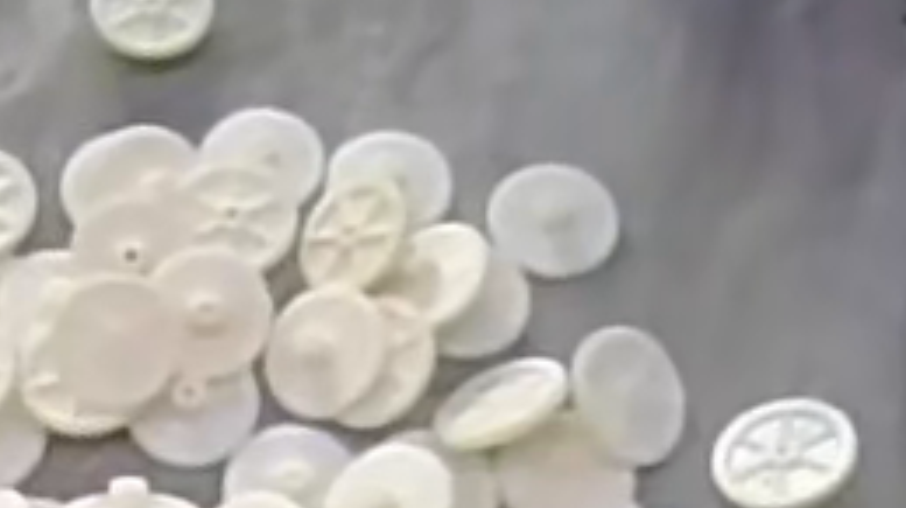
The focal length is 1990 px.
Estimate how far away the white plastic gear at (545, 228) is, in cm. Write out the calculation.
Endpoints: (485, 221), (620, 221)
True size ~ 2.3 cm
Size in the image = 620 - 485 = 135 px
Distance = focal length * true size / size in the image = 1990 * 2.3 / 135 = 33.9 cm
